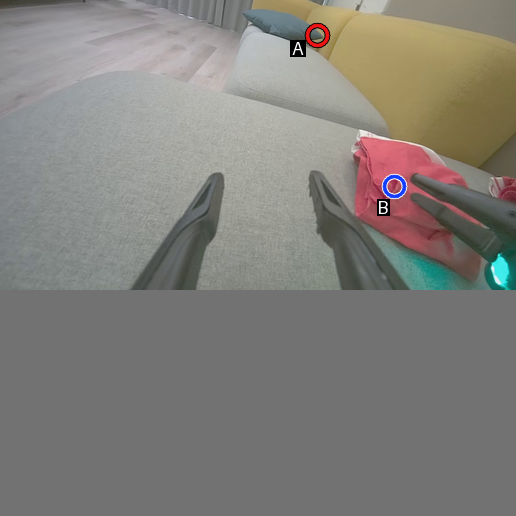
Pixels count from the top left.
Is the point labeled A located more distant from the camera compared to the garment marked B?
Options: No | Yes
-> Yes
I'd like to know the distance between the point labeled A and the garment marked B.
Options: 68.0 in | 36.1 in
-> 68.0 in
